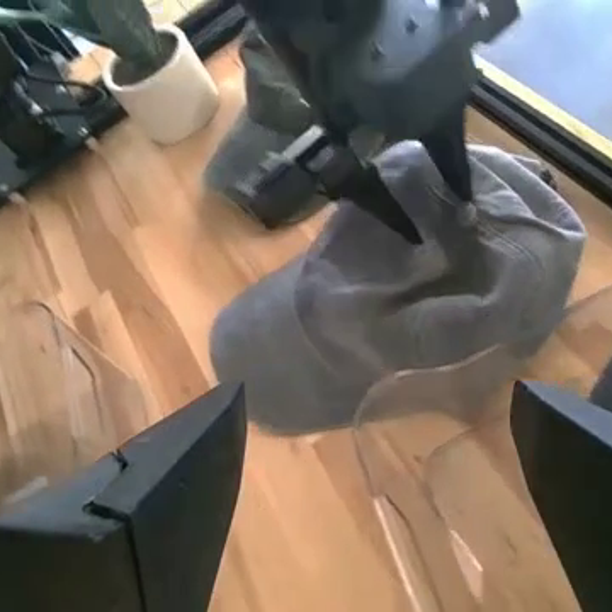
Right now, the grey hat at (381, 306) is 0.244 meters from the gripper tips.
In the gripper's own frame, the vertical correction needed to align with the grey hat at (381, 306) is 0.067 meters down.
